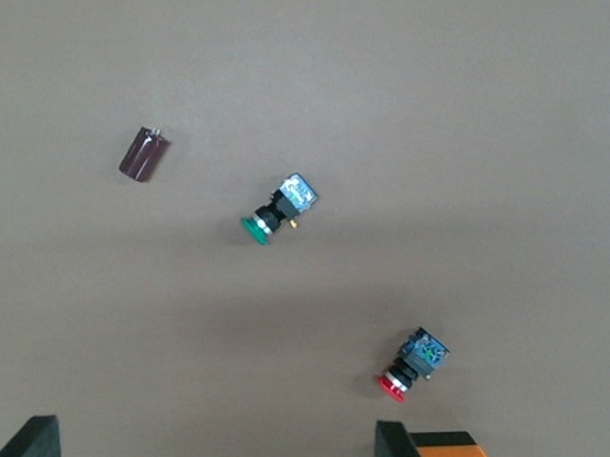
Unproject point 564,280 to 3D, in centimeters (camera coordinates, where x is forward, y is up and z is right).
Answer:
(60.4, -5.7, 28.0)

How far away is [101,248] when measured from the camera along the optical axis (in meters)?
0.57

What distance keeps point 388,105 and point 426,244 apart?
152 mm

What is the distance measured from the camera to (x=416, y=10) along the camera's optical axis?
0.56m

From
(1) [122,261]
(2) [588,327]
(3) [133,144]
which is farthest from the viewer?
(2) [588,327]

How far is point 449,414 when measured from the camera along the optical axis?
24.29 inches

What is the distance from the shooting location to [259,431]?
1.990 ft

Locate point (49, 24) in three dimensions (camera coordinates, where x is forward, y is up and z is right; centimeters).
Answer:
(53.6, 21.3, -26.6)

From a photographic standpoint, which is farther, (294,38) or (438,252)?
(438,252)

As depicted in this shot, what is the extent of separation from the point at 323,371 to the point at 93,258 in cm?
28.4

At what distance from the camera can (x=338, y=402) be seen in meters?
0.61

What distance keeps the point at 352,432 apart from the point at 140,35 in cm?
49.3

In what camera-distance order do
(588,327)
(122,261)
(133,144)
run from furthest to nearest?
(588,327) > (122,261) > (133,144)

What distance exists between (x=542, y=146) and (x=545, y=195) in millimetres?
53

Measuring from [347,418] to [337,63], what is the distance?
391mm

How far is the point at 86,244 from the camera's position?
22.34 inches

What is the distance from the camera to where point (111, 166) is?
55.8 centimetres

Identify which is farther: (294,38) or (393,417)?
(393,417)

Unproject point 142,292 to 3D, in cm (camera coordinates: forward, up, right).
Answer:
(57.8, -7.1, -18.0)

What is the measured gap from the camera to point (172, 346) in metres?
0.59

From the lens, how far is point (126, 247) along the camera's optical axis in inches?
22.45

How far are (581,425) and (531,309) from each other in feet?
0.49
